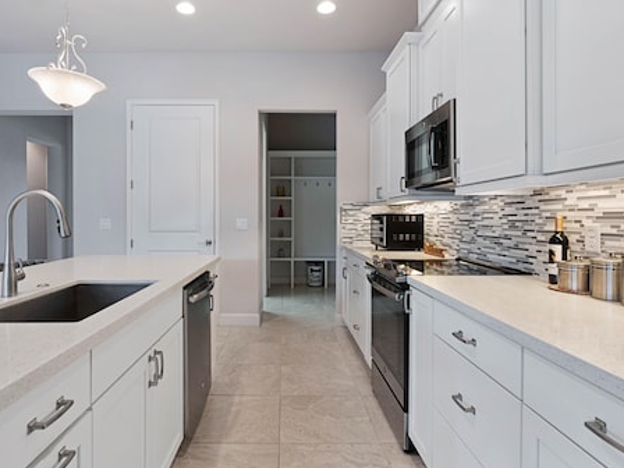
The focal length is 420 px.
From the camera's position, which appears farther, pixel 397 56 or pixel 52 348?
pixel 397 56

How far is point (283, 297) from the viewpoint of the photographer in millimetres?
6125

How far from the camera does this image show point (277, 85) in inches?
173

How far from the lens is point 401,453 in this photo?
81.4 inches

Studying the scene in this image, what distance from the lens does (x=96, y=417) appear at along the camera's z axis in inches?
40.0

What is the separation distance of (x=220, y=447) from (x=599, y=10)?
224cm

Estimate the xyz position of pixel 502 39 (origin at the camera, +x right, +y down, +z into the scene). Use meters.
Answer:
(0.70, -0.73, 1.60)

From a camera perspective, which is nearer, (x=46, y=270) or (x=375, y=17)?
(x=46, y=270)

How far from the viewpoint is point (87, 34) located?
150 inches

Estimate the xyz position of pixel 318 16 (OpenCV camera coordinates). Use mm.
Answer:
(45, -1905, 3620)

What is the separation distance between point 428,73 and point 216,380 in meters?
2.44

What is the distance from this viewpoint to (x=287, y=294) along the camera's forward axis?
636 cm

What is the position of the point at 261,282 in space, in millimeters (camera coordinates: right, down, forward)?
(-585, 540, 4659)

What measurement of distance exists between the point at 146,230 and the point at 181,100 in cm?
143

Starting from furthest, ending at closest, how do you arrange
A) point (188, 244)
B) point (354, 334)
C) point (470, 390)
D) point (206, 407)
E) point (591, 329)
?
point (188, 244) > point (354, 334) > point (206, 407) > point (470, 390) > point (591, 329)

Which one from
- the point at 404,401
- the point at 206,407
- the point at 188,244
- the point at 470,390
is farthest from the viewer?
the point at 188,244

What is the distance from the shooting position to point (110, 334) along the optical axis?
1043 mm

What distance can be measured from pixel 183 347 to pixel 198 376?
0.33 m

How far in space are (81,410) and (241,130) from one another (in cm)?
378

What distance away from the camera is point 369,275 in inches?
104

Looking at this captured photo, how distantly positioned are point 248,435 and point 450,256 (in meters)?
1.85

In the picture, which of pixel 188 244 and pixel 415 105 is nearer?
pixel 415 105

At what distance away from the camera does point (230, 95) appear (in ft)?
14.3
